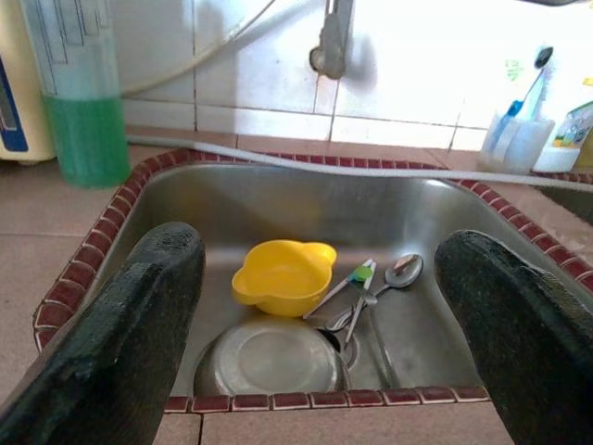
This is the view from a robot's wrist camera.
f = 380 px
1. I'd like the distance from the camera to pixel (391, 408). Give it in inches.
Around 7.2 inches
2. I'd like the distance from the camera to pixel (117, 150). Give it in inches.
Around 13.2 inches
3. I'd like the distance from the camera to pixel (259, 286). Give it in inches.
Around 16.2 inches
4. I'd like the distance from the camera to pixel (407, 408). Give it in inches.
Around 7.2 inches
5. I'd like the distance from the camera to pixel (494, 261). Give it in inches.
Around 3.1 inches
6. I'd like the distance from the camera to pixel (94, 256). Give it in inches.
Around 10.3 inches
